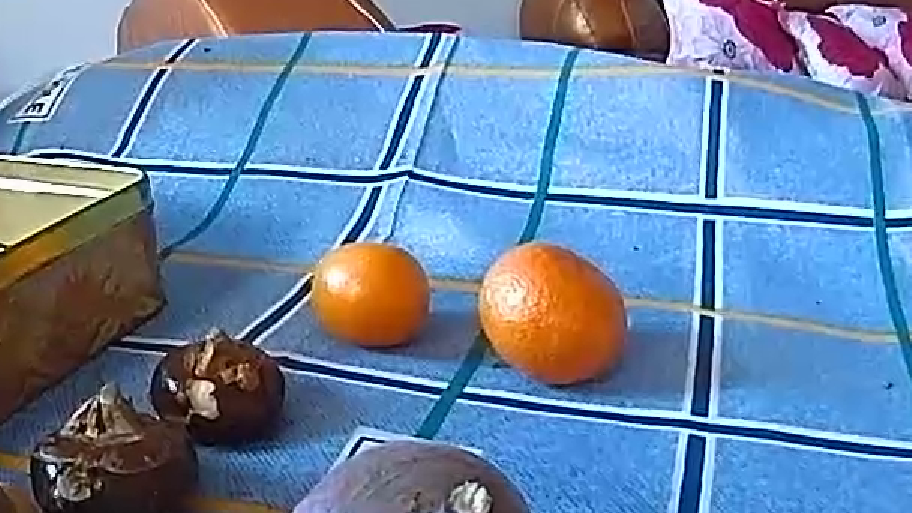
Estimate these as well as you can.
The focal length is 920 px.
<question>When shrinking the frame from the left edge only, which survives the crop longest, the tangerine at (365, 285) or the dark wrinkled fruit at (224, 387)?</question>
<answer>the tangerine</answer>
<question>What sign is the dark wrinkled fruit at (224, 387)'s horizontal offset from centre if rightward counts as positive, negative or positive?</question>
<answer>negative</answer>
